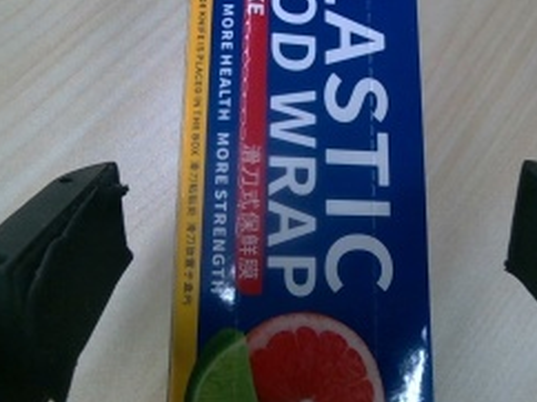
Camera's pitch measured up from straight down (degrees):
9
